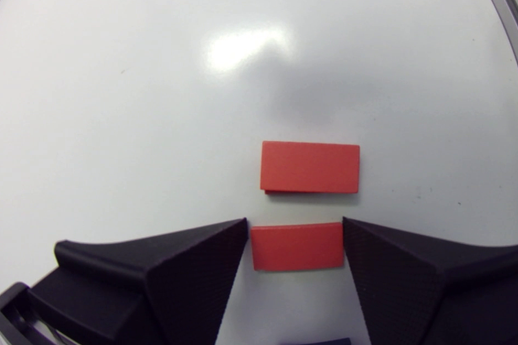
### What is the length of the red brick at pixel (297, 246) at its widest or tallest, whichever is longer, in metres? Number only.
0.043

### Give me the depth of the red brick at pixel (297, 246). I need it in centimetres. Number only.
11.4

